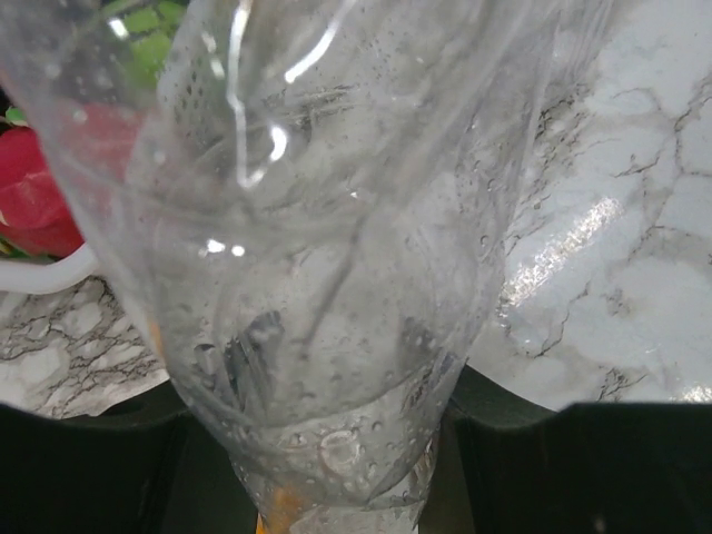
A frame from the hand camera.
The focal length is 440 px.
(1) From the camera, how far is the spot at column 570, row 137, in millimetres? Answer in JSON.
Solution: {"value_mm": 282}
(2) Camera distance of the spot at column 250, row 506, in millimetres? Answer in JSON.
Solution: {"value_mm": 105}
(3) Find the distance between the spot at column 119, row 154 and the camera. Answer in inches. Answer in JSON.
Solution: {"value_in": 14.4}
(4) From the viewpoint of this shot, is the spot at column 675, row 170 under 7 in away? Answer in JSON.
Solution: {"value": false}
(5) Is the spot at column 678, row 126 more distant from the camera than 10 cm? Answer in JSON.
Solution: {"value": true}
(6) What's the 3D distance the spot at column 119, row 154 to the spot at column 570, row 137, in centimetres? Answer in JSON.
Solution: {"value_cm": 35.1}
